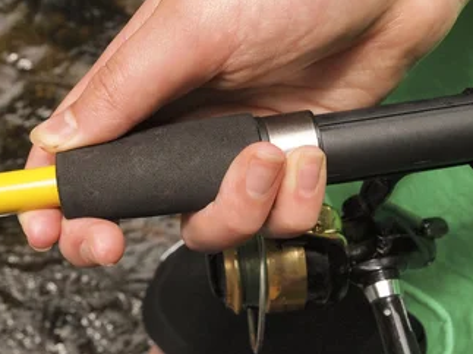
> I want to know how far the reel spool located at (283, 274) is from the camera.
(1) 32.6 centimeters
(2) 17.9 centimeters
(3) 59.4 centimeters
(1)
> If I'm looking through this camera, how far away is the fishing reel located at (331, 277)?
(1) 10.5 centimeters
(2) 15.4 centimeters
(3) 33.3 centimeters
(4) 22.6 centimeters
(3)
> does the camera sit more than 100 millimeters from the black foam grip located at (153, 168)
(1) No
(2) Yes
(2)
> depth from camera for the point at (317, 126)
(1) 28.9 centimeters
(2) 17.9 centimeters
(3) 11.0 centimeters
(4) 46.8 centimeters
(1)
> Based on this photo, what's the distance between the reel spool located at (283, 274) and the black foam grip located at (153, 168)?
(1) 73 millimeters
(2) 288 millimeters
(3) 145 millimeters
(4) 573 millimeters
(1)
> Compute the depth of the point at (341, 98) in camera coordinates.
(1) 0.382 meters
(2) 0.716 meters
(1)
